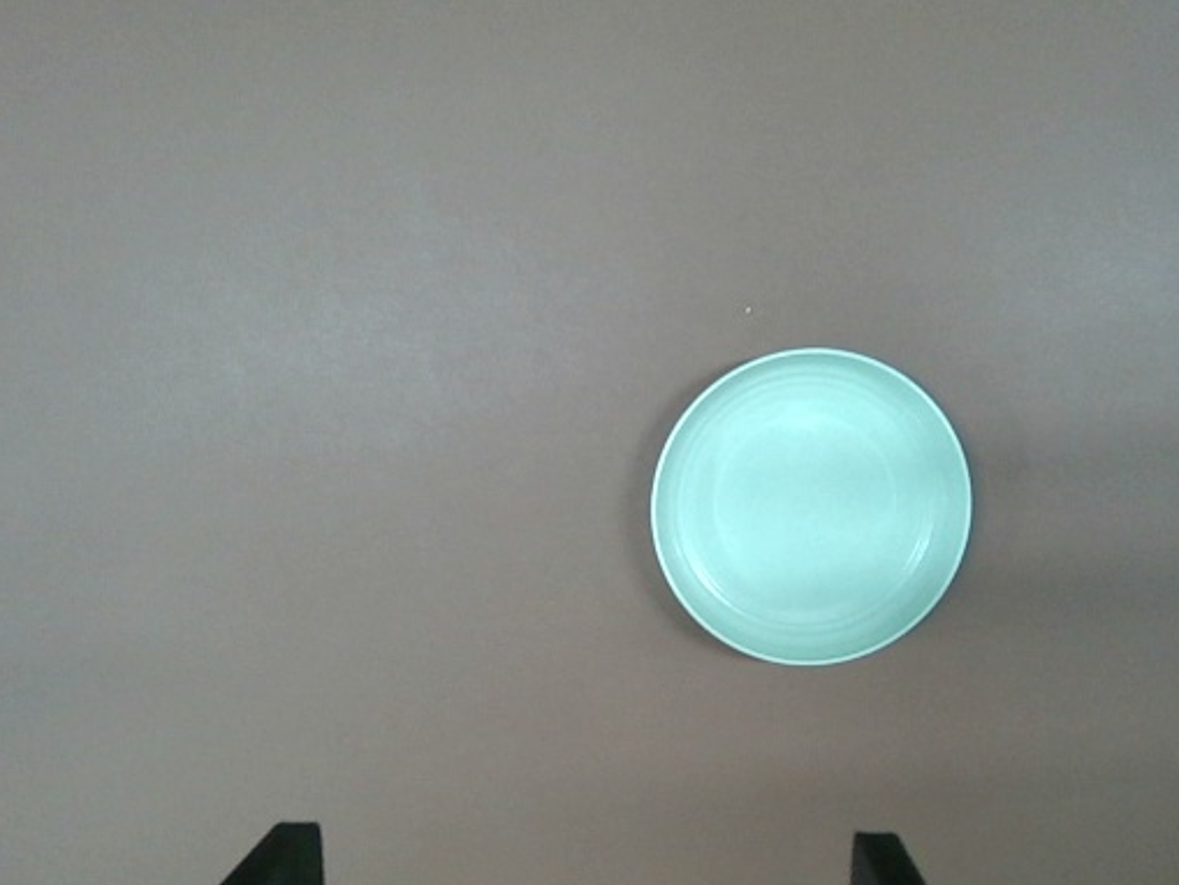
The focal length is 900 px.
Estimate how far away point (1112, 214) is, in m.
0.495
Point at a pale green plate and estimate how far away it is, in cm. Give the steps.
Position in the image: (814, 485)
Edges: (652, 506), (969, 506)
Size in pixels = 969 − 652 = 317 px
Physical size ≈ 18.0 cm
Distance = focal length × physical size ÷ size in pixels = 900 × 18.0 ÷ 317 = 51.1 cm
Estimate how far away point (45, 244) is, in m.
0.529
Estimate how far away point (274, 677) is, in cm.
56.3
